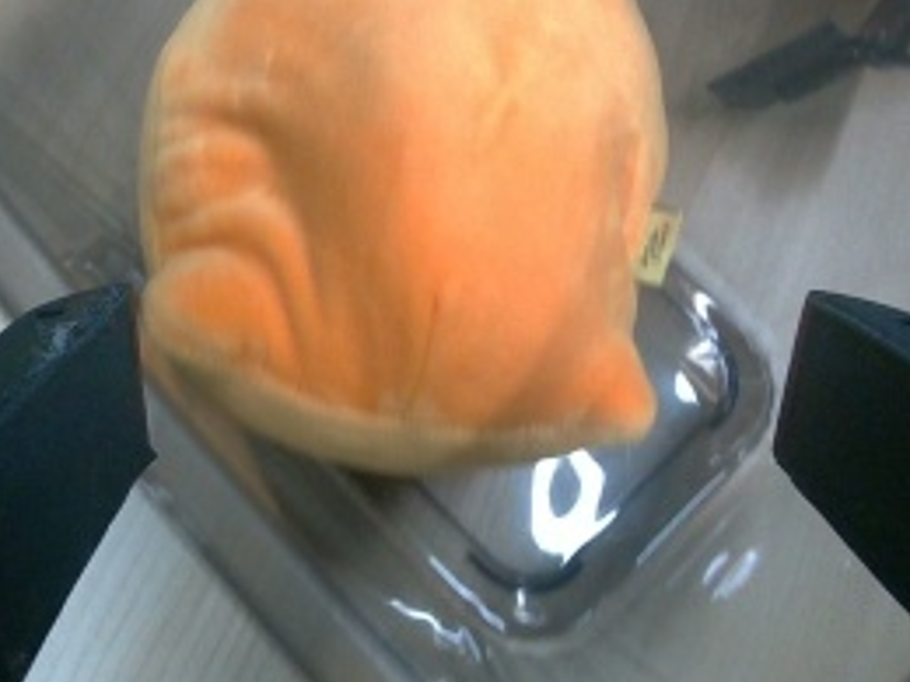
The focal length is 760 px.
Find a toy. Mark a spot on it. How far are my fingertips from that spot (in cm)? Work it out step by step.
Where the fingertips would meet: at (456, 351), depth ≈ 11.4 cm
Toy: at (404, 176), depth ≈ 13.8 cm
Ahead = object depth - fingertip depth = 13.8 - 11.4 = 2.4 cm
Right of the fingertips ≈ -0.7 cm
Down from the fingertips ≈ -3.0 cm
Total distance = √(ahead² + right² + down²) = √(2.4² + (-0.7)² + (-3.0)²) = 3.9 cm
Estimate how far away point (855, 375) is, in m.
0.084
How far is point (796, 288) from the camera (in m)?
0.246
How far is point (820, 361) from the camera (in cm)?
9.0
